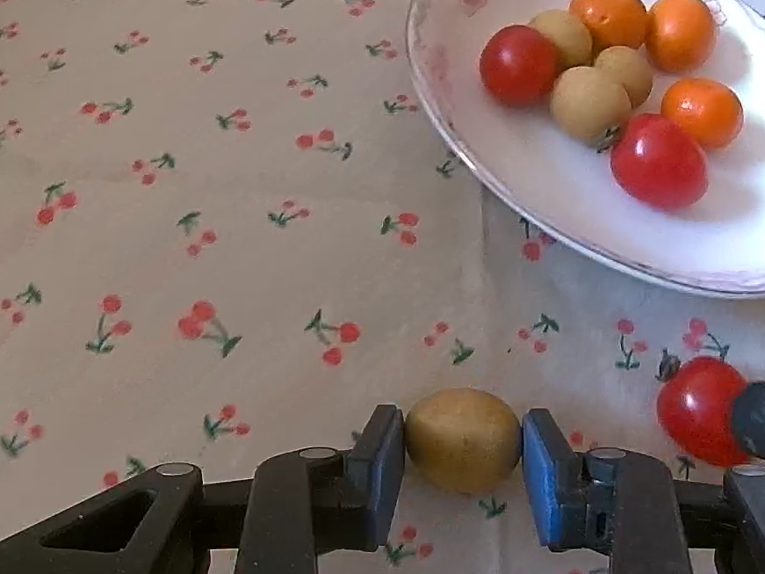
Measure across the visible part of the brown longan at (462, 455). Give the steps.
Real size ≈ 2.5 cm
Opposite edges: (462, 388), (462, 494)
Size in the image = 494 - 388 = 106 px
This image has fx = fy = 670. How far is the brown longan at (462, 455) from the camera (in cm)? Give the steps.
Distance from the camera = focal length * real size / size in the image = 670 * 2.5 / 106 = 15.8 cm
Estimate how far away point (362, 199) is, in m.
0.21
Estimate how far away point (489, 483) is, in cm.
15.0
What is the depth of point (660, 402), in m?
0.19
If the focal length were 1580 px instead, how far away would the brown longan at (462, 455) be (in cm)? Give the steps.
Distance from the camera = focal length * real size / size in the image = 1580 * 2.5 / 106 = 37.3 cm
